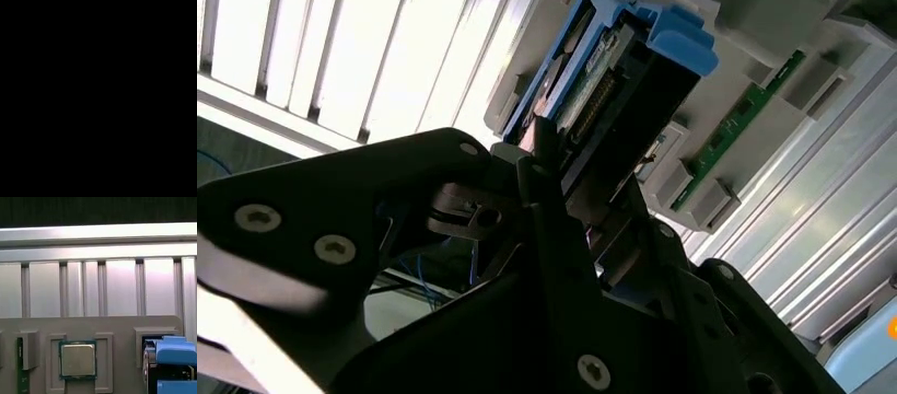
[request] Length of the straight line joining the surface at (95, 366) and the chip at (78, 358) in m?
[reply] 0.018
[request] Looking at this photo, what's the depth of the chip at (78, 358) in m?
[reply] 0.308
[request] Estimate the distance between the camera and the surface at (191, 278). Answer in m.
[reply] 0.322
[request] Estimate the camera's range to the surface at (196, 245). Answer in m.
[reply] 0.324
